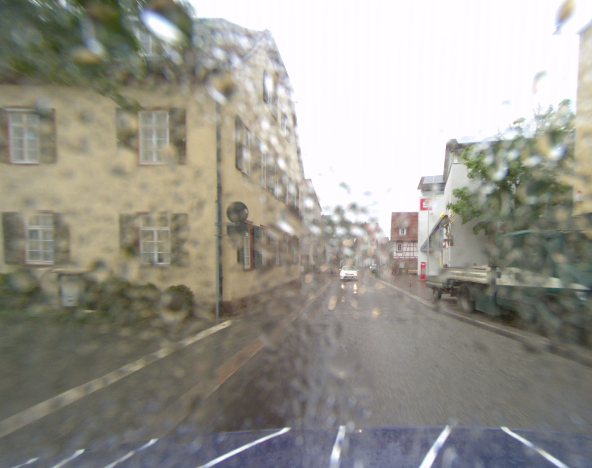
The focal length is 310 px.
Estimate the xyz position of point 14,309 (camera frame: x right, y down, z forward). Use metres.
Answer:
(-7.21, 2.05, 9.30)

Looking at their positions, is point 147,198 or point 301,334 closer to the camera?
point 301,334

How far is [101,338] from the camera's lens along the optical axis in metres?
8.34

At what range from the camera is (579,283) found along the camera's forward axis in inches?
183

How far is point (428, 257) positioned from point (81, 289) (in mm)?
24473

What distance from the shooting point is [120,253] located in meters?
9.80

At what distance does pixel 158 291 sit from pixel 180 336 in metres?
2.52

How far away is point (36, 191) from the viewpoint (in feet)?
34.3

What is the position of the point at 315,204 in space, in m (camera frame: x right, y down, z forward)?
(4.08, -5.09, 58.16)

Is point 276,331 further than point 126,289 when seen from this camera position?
No

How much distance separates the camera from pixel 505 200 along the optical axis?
15865 millimetres

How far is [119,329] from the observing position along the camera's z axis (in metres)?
8.01

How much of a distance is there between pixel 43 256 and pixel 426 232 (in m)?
29.6

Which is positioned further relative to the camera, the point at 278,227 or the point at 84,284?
the point at 278,227

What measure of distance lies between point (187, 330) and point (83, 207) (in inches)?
198

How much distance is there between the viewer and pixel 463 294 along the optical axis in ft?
30.3

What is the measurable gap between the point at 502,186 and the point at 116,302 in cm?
1748

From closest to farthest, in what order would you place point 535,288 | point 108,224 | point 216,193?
point 535,288 < point 216,193 < point 108,224

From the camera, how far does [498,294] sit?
701cm

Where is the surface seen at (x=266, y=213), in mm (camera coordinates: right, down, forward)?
(-1056, -764, 13091)

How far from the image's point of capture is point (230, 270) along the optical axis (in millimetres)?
9282

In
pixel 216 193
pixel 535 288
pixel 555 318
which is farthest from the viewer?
pixel 216 193

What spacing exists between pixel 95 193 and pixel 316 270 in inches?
1492
